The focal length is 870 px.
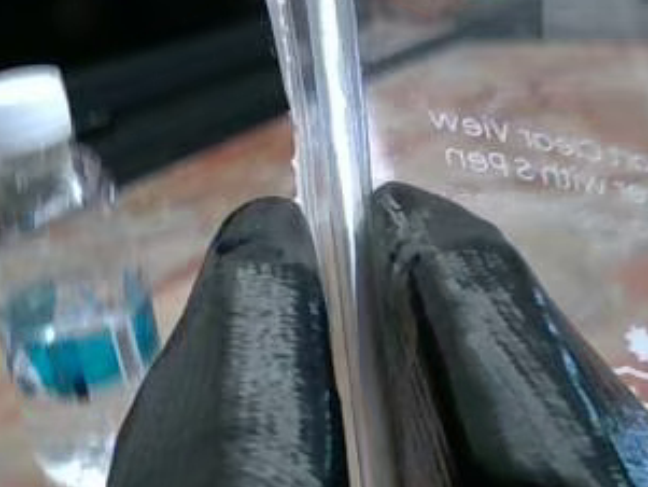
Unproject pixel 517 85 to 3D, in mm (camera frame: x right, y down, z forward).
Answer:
(34, -27, 158)

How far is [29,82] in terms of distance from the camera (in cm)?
23.7

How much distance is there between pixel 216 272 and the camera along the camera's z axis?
0.256 feet

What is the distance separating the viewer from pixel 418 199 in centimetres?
8.8

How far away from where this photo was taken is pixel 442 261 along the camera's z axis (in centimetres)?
7.5

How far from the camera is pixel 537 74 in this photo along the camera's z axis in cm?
16.0

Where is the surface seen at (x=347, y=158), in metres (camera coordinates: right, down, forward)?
(0.002, -0.009, 0.098)

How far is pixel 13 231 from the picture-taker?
0.23 m

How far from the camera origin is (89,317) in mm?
242

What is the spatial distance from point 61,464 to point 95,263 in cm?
6.3

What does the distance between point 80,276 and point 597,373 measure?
19.4cm

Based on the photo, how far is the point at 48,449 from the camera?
0.823 ft

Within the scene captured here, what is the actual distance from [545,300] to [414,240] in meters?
0.01

